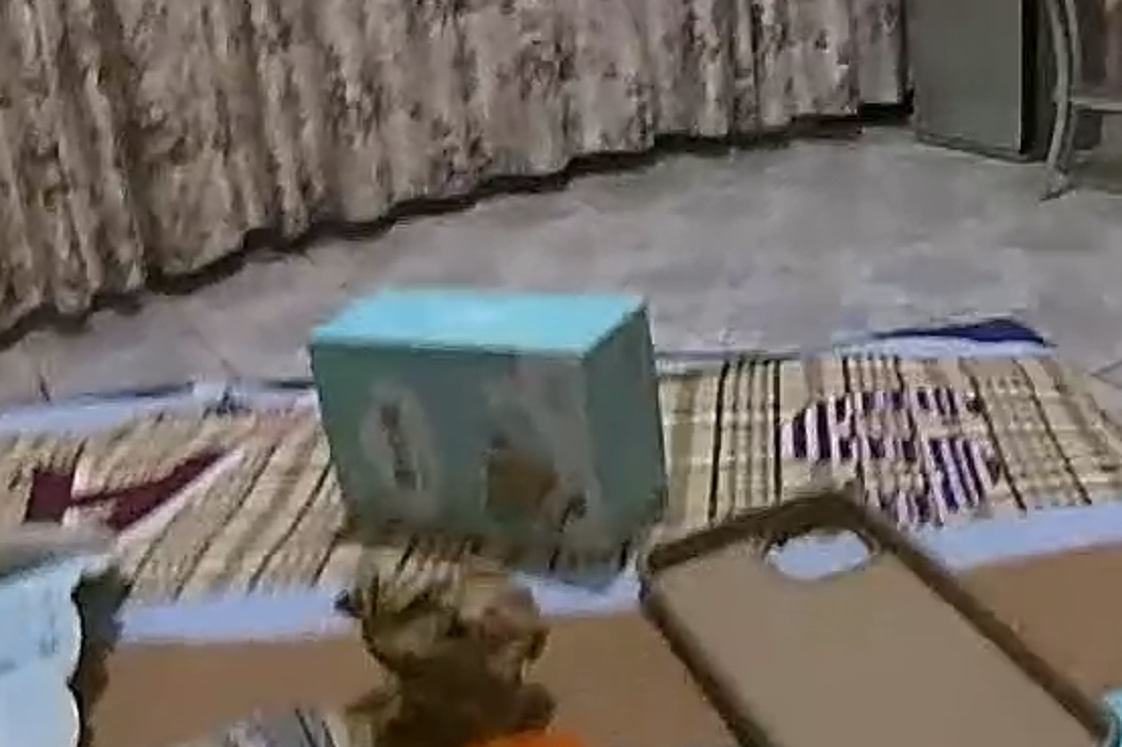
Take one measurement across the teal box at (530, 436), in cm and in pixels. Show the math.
Physical size: about 11.6 cm
Endpoints: (325, 427), (663, 442)
Apparent size = sqrt((663 - 325)^2 + (442 - 427)^2) = 338 px
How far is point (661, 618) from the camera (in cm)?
34.8
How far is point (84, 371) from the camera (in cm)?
197.9
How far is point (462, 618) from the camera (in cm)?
29.7
